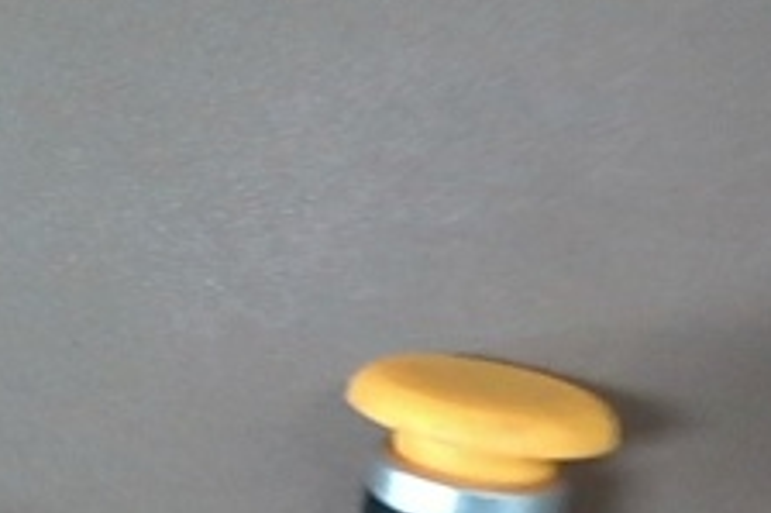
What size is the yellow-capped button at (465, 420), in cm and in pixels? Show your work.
Actual size ~ 3.8 cm
Opposite edges: (353, 404), (619, 442)
Size in pixels = sqrt((619 - 353)**2 + (442 - 404)**2) = 269 px
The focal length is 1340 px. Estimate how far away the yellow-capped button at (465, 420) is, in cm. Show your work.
Depth = focal length * actual size / size in pixels = 1340 * 3.8 / 269 = 18.9 cm
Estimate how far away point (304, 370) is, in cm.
22.1
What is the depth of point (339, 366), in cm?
21.9
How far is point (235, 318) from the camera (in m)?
0.222
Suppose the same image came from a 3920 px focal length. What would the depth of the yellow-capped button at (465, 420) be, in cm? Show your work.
Depth = focal length * actual size / size in pixels = 3920 * 3.8 / 269 = 55.4 cm
